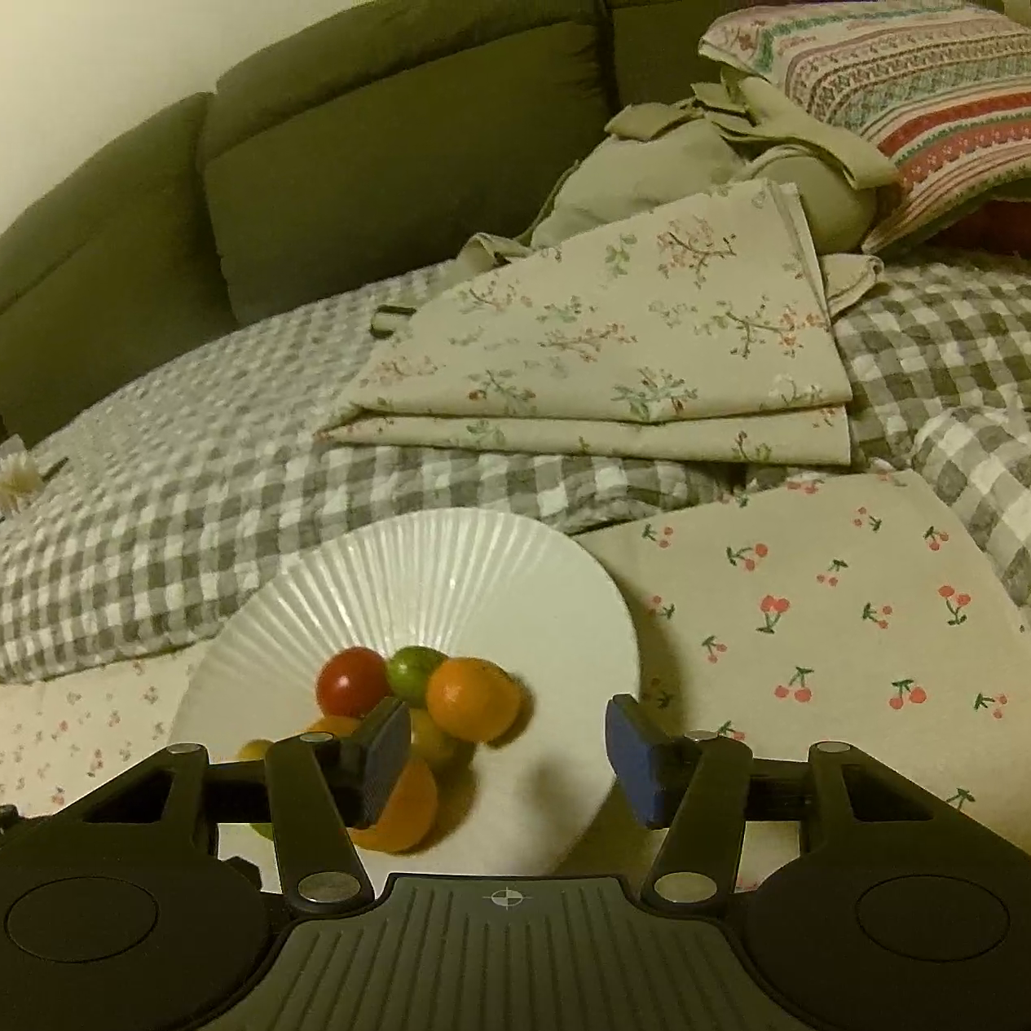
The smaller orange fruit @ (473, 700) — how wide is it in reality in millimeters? around 35 mm
